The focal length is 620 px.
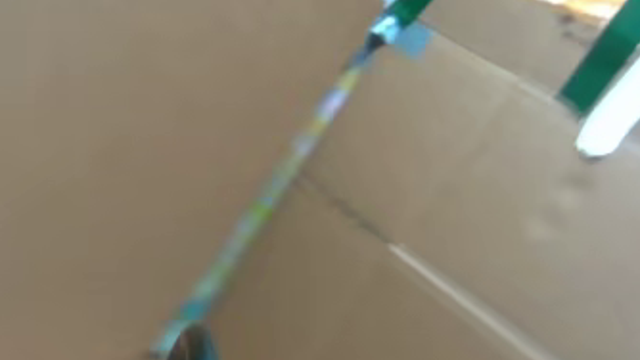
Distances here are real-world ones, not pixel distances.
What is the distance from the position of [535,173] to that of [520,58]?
0.550ft

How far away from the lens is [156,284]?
991 mm

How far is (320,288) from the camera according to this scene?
42.66 inches

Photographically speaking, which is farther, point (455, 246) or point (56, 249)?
point (455, 246)

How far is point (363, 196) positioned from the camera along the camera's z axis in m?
1.063

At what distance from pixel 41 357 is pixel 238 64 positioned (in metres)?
0.503

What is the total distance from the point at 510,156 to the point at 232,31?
45.5 centimetres

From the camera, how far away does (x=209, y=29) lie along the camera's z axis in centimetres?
73.7

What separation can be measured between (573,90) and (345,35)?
33.3cm

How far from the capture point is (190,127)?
818 millimetres

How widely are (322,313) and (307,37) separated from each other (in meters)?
0.461

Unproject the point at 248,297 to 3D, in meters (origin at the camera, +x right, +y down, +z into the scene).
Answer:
(-0.134, 0.219, 1.141)

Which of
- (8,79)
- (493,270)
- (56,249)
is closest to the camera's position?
(8,79)

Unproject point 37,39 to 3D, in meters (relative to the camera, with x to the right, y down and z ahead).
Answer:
(-0.255, -0.129, 0.541)

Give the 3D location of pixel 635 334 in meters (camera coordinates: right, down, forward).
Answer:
(0.415, 0.209, 0.893)

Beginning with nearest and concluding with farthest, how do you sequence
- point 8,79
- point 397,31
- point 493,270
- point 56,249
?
point 8,79 → point 56,249 → point 493,270 → point 397,31

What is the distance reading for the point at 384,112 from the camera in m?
1.054

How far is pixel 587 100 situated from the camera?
0.938 m

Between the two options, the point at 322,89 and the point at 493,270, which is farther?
the point at 322,89

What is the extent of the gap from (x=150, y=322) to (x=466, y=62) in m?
0.667

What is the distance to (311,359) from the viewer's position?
108.0 centimetres

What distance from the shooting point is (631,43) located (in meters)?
0.922

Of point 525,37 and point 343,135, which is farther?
point 343,135
